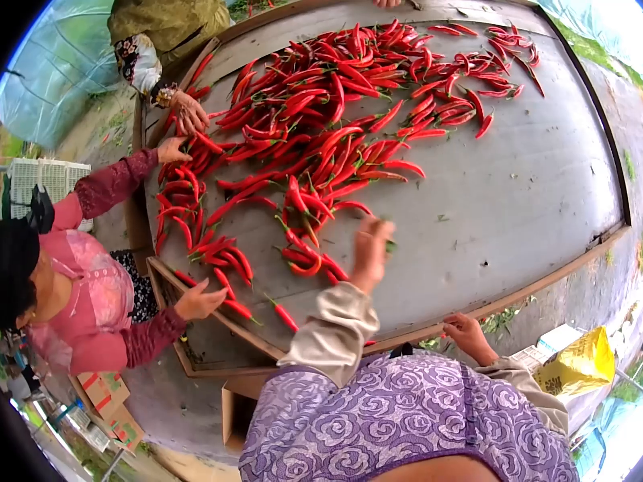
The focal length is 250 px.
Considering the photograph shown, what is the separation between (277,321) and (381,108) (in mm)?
657

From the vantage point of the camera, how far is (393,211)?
0.60m

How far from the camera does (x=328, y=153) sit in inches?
23.10

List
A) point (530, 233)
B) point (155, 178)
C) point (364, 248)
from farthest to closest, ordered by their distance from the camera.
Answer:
point (155, 178), point (530, 233), point (364, 248)

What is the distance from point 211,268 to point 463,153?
0.80 meters

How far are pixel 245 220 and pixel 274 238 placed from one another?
9.7 cm

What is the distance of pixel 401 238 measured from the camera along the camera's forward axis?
0.61m

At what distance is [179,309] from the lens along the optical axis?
553mm

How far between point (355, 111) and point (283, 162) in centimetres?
23.9

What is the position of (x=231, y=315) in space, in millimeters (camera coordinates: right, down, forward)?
(-265, 216, 667)

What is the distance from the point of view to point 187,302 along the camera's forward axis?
1.821 feet

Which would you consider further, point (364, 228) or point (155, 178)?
point (155, 178)

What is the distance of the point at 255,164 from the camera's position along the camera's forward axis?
25.66 inches

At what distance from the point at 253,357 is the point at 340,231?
45.2 centimetres

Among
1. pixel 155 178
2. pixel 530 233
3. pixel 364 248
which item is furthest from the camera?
pixel 155 178

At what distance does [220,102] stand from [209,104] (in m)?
0.05

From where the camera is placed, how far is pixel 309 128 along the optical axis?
24.32 inches

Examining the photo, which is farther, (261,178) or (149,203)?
(149,203)

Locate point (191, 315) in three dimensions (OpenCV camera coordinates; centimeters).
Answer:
(-34.4, 19.0, 56.1)

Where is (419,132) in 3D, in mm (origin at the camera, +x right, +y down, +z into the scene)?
(253, -289, 569)

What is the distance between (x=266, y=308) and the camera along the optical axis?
66.6 cm

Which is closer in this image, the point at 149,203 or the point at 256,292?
the point at 256,292

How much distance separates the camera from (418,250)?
601 mm
